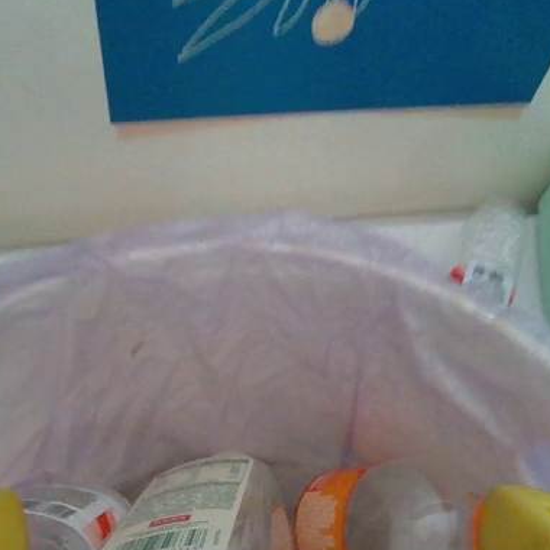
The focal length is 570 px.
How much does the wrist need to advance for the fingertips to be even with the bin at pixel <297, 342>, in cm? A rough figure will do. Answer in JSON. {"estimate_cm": 14}
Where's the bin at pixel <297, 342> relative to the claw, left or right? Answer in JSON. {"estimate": "right"}
